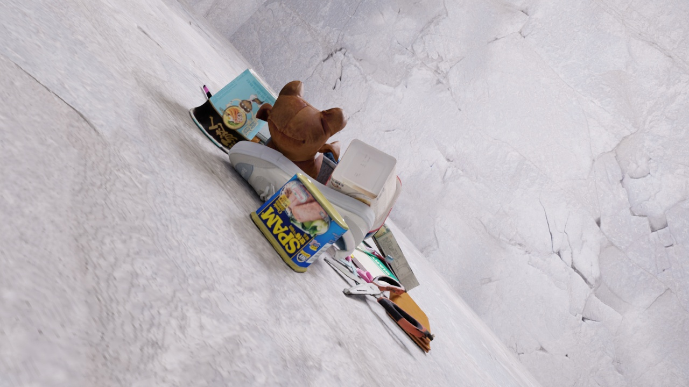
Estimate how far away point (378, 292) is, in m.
0.807
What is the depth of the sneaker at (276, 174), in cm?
72.9
